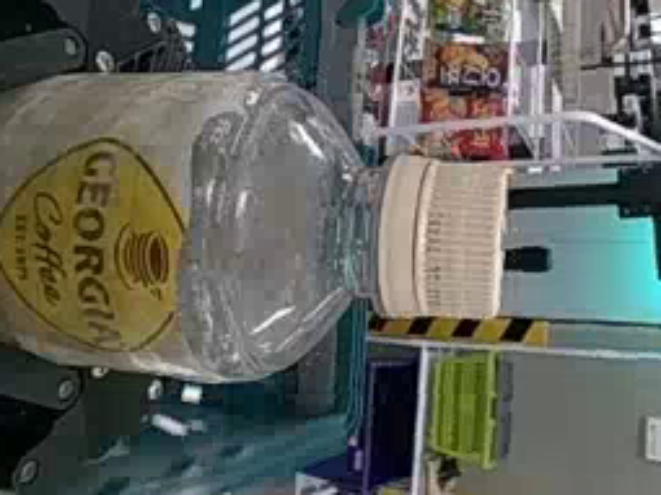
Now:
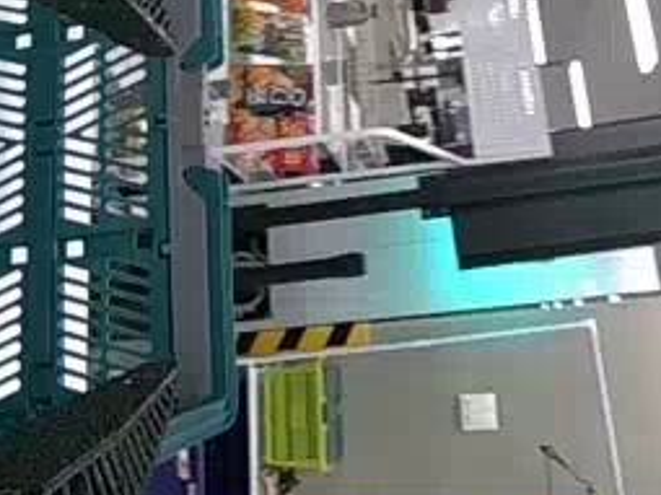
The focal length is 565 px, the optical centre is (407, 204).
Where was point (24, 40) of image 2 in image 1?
[196, 0]
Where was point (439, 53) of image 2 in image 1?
[657, 36]
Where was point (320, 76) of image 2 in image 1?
[516, 54]
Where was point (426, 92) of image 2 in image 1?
[638, 79]
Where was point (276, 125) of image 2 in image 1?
[467, 106]
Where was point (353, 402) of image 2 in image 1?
[525, 403]
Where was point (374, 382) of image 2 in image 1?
[549, 385]
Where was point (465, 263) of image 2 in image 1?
out of view
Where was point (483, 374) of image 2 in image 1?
out of view
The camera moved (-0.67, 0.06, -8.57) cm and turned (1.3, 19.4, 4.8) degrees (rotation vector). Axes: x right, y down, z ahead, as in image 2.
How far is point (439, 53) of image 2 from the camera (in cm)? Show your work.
Same point in image 1: (657, 36)
Lens distortion: small
Corrected for the turn = (657, 36) rotated by (-1.3, -19.4, -4.8) degrees = (438, 52)
Parallax in x = 438 − 439 = -1 px, too small to triangulate
Depth by eye ≈ 833.8 cm
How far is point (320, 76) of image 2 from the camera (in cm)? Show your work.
Same point in image 1: (516, 54)
Lens distortion: small
Corrected for the turn = (516, 54) rotated by (-1.3, -19.4, -4.8) degrees = (311, 68)
Parallax in x = 311 − 320 = -9 px, too small to triangulate
Depth by eye ≈ 135.3 cm
